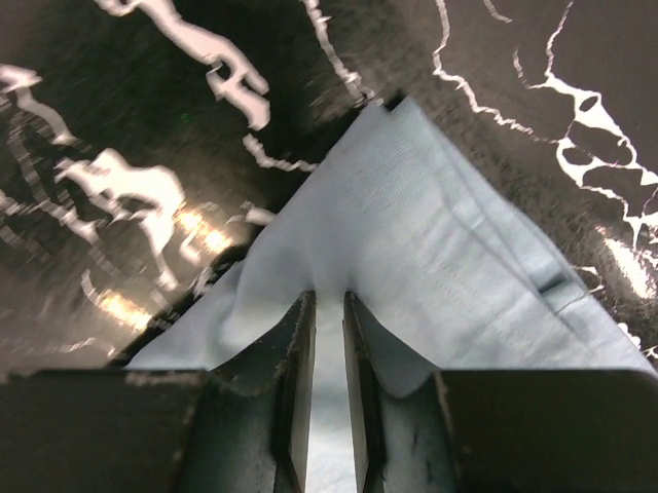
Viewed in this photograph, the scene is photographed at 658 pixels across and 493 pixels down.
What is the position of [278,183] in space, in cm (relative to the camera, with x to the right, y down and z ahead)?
(-2.0, -2.4, 14.6)

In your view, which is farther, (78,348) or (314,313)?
(78,348)

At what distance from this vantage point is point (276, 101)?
0.132 m

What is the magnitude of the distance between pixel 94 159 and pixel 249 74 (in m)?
0.060

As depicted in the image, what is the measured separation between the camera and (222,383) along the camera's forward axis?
0.131 feet

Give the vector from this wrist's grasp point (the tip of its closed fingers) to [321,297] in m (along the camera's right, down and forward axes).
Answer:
(-0.003, -0.001, 0.013)

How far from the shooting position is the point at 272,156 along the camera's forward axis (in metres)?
0.141

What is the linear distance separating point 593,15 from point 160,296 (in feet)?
0.610

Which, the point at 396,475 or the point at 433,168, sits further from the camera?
the point at 433,168

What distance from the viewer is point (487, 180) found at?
0.511 feet

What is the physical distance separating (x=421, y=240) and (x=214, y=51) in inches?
3.85

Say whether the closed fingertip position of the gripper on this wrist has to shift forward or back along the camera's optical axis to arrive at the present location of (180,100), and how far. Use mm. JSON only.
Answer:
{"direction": "back", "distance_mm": 21}

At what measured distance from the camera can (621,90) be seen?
146 mm

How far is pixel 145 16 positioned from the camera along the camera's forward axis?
117 mm

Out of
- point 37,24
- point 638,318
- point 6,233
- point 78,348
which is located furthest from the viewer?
point 638,318

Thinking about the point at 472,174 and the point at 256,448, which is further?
the point at 472,174

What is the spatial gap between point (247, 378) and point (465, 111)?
118 millimetres

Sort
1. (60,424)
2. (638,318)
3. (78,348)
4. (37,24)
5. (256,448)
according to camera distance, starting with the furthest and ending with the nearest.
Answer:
(638,318), (78,348), (37,24), (256,448), (60,424)

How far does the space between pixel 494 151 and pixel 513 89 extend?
0.87 inches

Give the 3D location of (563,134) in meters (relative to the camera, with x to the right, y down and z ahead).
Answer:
(0.087, -0.044, 0.151)

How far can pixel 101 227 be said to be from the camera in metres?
0.145

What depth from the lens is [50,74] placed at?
12.1cm

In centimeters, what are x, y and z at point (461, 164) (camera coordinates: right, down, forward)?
(4.8, -3.2, 15.0)

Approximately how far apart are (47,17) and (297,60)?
0.072 meters

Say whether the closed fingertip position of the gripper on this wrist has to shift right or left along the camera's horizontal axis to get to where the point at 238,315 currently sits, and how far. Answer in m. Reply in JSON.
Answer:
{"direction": "left", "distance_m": 0.036}

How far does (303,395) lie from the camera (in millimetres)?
93

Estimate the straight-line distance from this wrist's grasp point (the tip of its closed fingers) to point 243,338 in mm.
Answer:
41
